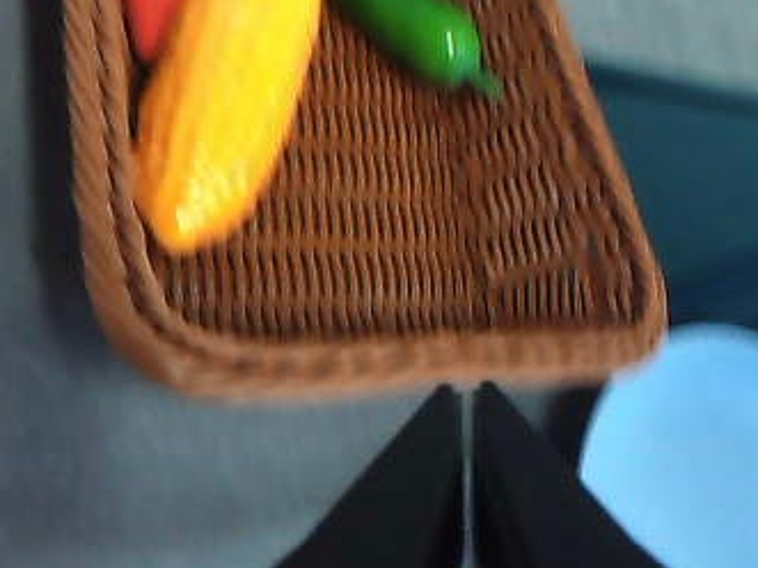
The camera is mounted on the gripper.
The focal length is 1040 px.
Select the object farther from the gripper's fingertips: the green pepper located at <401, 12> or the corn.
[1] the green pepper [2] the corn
1
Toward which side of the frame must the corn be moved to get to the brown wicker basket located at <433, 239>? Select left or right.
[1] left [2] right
2
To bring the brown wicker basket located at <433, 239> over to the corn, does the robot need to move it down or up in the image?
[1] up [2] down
1
